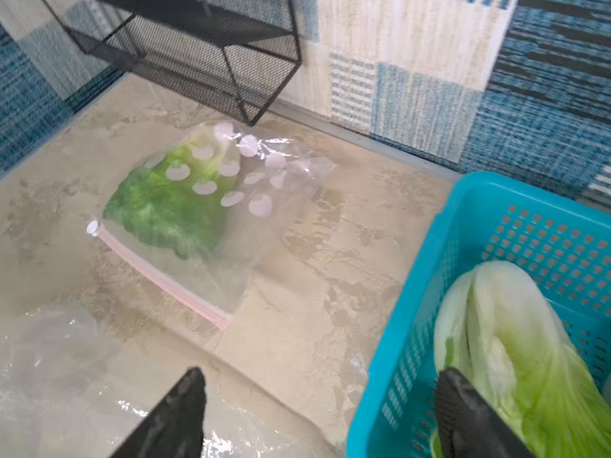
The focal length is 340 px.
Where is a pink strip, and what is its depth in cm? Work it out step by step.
Pixel: (217, 319)
Opposite edges: (96, 231), (227, 326)
Size in the image = √((227 − 96)² + (326 − 231)²) = 162 px
Actual size ≈ 18.0 cm
Distance from the camera = focal length × actual size / size in the image = 340 × 18.0 / 162 = 37.8 cm
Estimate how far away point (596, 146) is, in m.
0.359
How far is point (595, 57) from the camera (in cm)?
30.7
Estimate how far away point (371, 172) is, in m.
0.469
